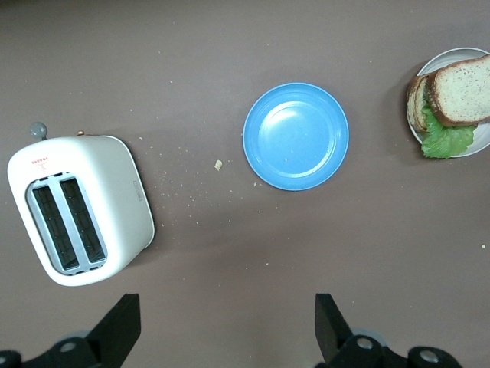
How far is the blue plate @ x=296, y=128 from the end of the gripper fingers? (in cm) Leave out the unit. Answer: 45.0
In this image, how far are the gripper's fingertips from the toaster? (in cm) Leave out the unit. Answer: 38.6
